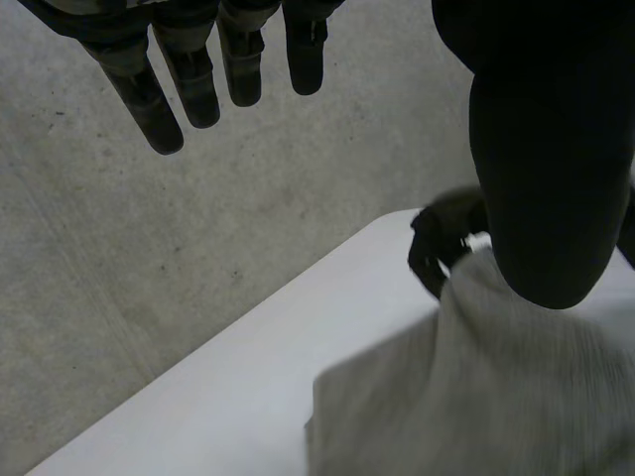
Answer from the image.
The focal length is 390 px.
the surface at (586, 434) ↔ the surface at (417, 200) distance: 90.2 cm
nearer the camera, the surface at (417, 200) or the surface at (265, 119): The surface at (265, 119)
dist the surface at (312, 125) to the surface at (20, 143): 54.3 cm
deeper object, the surface at (312, 125) vs the surface at (296, 416): The surface at (312, 125)
farther from lens, the surface at (100, 97) or the surface at (586, 434): The surface at (100, 97)
the surface at (20, 143) distance from lens: 53.7 cm
